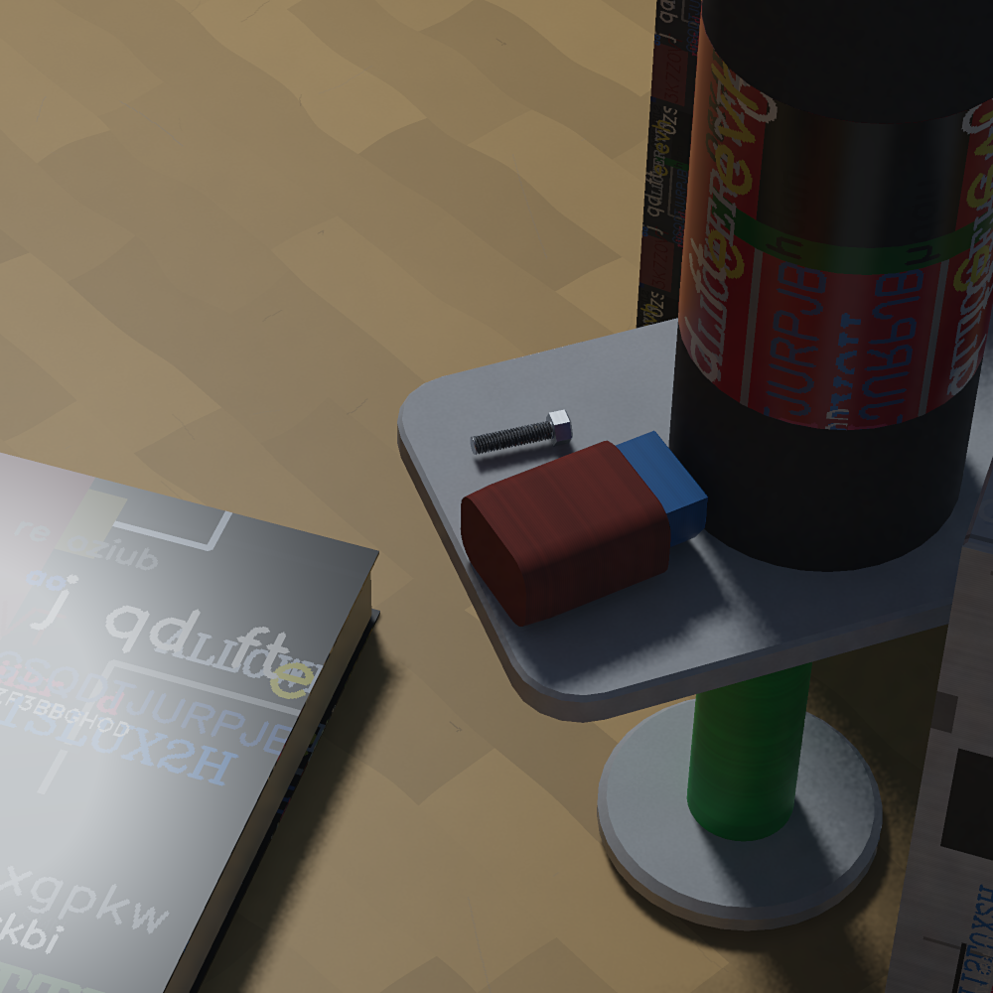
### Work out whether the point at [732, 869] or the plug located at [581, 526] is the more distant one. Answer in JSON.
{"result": "point at [732, 869]"}

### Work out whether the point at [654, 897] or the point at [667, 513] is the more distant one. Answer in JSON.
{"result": "point at [654, 897]"}

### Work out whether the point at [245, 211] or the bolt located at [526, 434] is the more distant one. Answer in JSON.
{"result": "point at [245, 211]"}

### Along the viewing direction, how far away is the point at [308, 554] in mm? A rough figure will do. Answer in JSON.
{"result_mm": 782}

